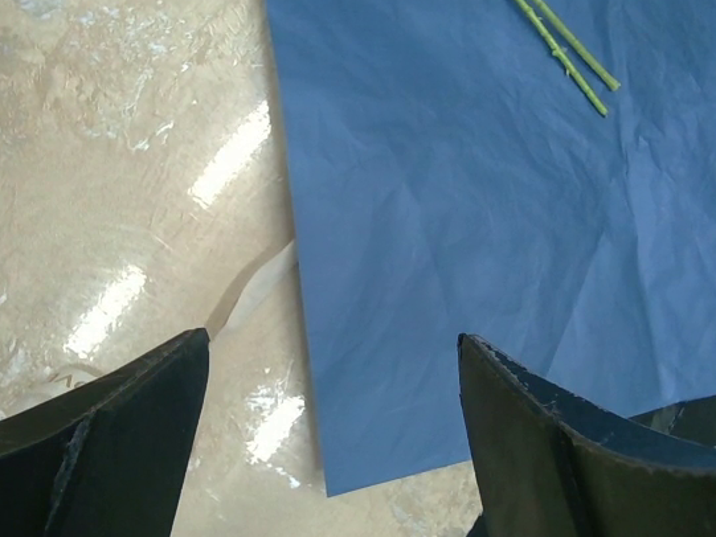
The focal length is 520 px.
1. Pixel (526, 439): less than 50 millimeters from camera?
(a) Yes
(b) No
(b)
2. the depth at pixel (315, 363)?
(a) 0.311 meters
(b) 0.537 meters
(a)
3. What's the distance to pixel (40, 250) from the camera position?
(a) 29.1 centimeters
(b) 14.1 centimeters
(a)
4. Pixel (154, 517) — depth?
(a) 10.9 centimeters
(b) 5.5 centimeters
(a)
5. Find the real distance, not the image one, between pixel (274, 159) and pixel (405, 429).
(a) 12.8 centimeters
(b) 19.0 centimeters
(b)
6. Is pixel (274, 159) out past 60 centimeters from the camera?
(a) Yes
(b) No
(b)
